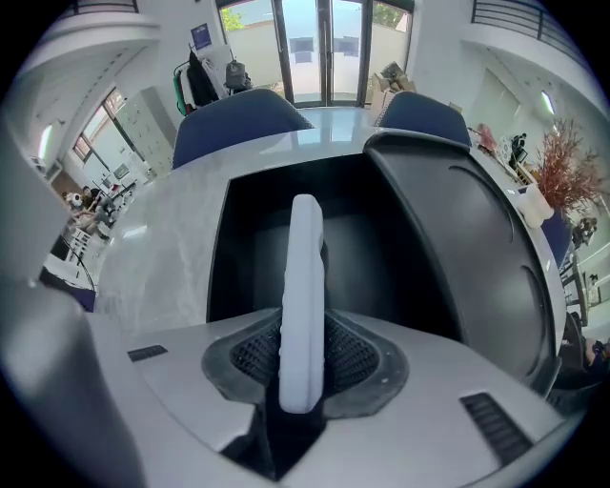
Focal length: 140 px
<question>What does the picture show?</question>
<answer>A fisheye view of a gripper around a slim white object over a black tray on a table, with blue chairs and glass doors beyond.</answer>
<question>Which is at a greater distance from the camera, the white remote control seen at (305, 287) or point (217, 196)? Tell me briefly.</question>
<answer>point (217, 196)</answer>
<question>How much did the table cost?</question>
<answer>Can't tell from the photo.</answer>
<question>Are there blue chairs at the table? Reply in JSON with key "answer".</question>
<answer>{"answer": "yes"}</answer>
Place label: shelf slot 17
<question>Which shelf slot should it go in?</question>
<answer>It should go in shelf slot 17.</answer>
